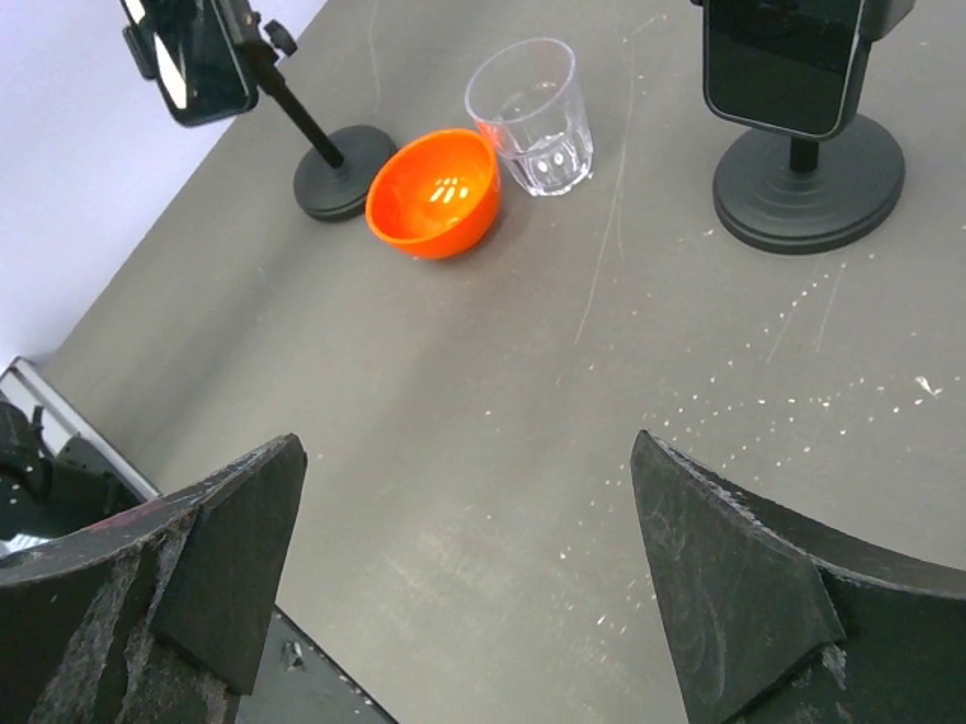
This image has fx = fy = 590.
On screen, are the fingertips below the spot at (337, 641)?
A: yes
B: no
B: no
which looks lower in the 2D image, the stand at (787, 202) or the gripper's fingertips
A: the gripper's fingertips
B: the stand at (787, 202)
A: the gripper's fingertips
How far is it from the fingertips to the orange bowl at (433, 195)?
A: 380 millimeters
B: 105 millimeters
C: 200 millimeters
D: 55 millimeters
A: 380 millimeters
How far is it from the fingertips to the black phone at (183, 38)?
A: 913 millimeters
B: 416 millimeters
B: 416 millimeters
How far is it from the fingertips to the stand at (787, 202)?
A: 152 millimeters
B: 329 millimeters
B: 329 millimeters
